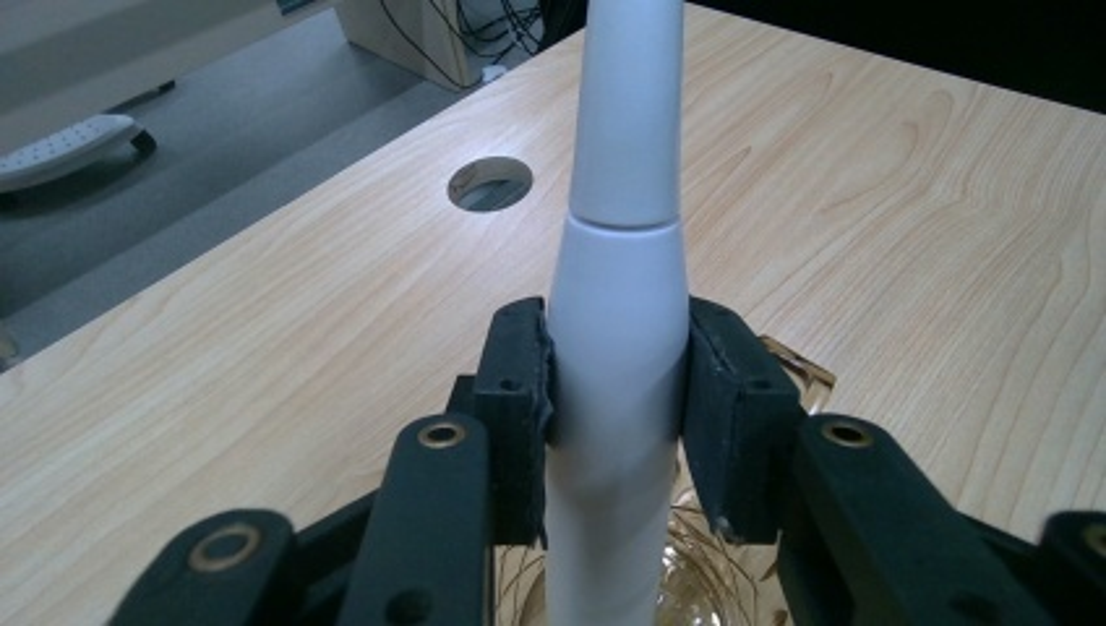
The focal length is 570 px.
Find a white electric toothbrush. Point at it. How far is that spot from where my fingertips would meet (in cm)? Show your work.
Where the fingertips would meet: pixel (601, 350), depth ~ 11.4 cm
White electric toothbrush: pixel (619, 280), depth ~ 8.6 cm
Ahead = object depth - fingertip depth = 8.6 - 11.4 = -2.8 cm
Right of the fingertips ~ 0.0 cm
Down from the fingertips ~ -1.2 cm
Distance = sqrt(ahead**2 + right**2 + down**2) = sqrt((-2.8)**2 + 0.0**2 + (-1.2)**2) = 3.0 cm
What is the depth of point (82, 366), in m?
0.269
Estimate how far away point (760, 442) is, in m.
0.075
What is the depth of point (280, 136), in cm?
148.3
